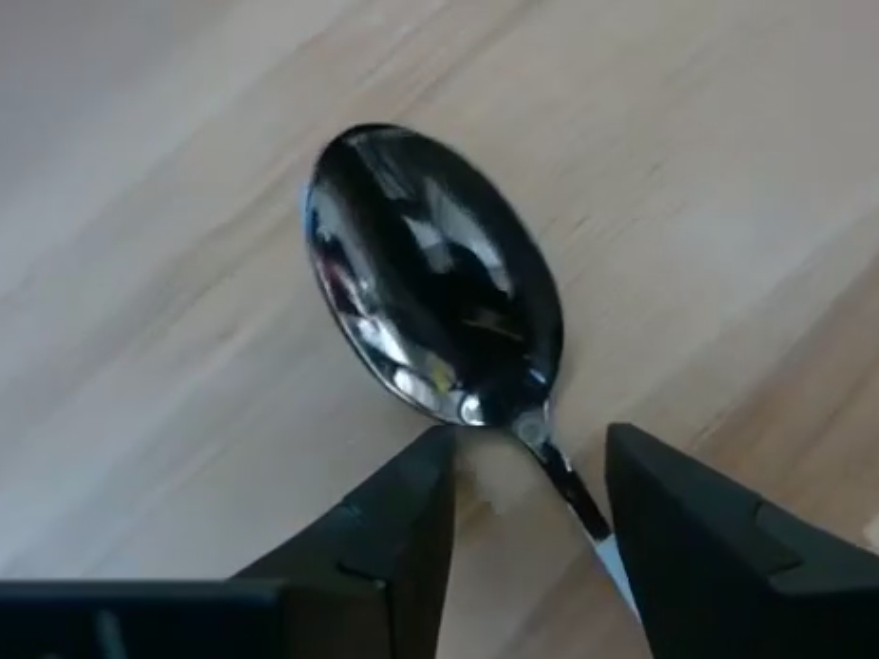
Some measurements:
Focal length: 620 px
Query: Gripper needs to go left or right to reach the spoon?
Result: left
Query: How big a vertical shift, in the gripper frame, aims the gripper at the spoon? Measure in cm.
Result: up 3.6 cm
